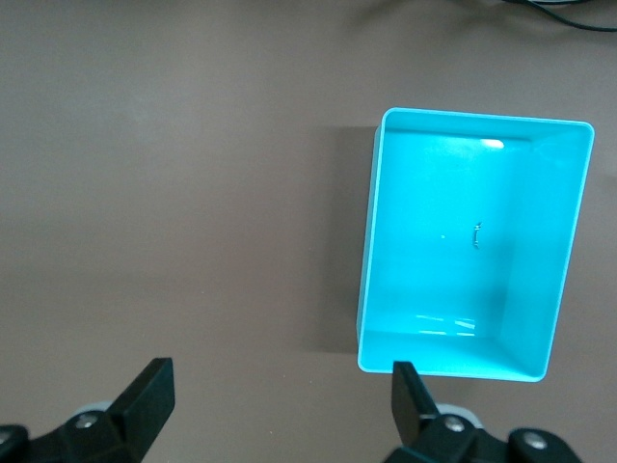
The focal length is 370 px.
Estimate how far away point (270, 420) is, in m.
0.590
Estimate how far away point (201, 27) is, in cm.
49.2
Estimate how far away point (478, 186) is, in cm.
52.6
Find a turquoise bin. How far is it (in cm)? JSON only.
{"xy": [476, 193], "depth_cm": 52.7}
